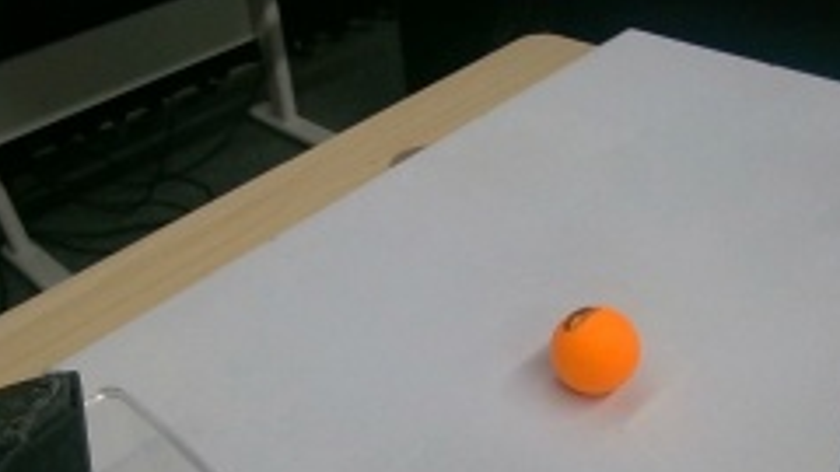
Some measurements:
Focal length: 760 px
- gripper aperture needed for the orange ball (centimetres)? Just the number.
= 4.1
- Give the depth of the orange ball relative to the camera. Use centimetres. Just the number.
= 33.9
